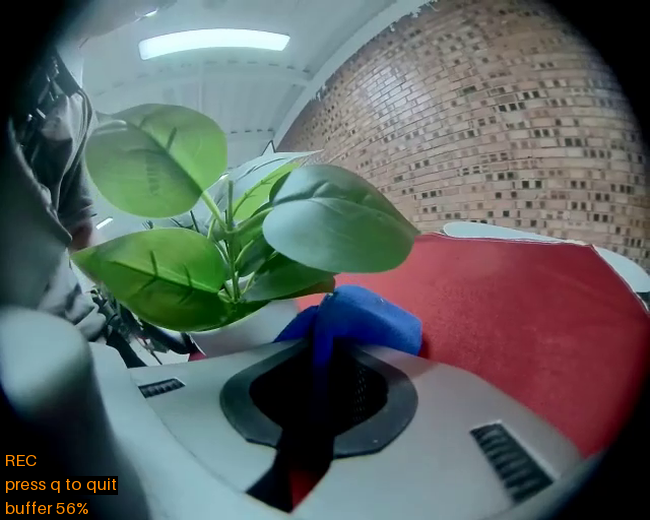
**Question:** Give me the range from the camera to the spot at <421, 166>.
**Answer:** 114.7 centimetres

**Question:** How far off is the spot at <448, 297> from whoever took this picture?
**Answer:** 18.5 centimetres

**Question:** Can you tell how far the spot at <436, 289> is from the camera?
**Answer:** 21.0 centimetres

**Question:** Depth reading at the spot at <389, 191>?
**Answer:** 153.5 centimetres

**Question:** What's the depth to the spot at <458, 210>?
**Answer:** 104.7 centimetres

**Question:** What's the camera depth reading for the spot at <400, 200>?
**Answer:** 147.1 centimetres

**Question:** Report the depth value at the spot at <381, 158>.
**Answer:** 143.9 centimetres

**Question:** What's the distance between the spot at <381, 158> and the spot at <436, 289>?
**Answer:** 175.9 centimetres

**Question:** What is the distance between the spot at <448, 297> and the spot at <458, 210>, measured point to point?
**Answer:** 140.9 centimetres

